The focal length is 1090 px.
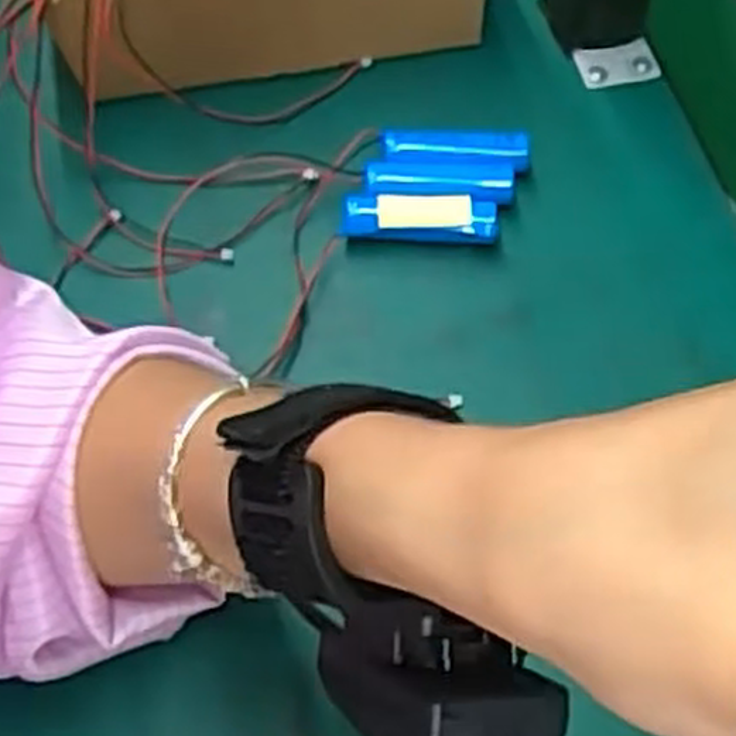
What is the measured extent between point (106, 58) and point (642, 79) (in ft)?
0.849

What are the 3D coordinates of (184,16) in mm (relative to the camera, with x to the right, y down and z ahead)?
(-80, -156, 482)

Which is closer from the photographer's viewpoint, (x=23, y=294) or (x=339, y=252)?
(x=23, y=294)

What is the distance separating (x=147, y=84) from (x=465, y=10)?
0.154 m

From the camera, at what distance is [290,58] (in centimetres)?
52.5

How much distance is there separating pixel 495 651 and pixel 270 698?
0.172m

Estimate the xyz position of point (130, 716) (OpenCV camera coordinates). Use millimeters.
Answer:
(-79, 117, 393)

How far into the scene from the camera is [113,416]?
314 mm

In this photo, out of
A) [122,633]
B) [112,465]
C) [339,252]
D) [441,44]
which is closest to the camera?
[112,465]

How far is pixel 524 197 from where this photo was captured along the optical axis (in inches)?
19.69

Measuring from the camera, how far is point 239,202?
50.3 centimetres

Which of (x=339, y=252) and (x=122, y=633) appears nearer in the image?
(x=122, y=633)

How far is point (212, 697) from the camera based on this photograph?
395 mm

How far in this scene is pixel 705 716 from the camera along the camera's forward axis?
15.4 centimetres

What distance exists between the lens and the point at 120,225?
49.3 centimetres

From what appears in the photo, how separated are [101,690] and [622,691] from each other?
27.4 centimetres

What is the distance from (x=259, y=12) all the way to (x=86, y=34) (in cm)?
7.6

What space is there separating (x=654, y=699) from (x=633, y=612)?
0.54 inches

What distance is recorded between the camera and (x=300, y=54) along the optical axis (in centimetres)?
52.5

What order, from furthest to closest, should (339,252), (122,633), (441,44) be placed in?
(441,44) → (339,252) → (122,633)

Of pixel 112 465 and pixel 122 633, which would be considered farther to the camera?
pixel 122 633

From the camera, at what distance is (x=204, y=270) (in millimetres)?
489

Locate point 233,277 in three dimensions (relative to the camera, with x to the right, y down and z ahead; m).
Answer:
(-0.058, -0.041, 0.491)
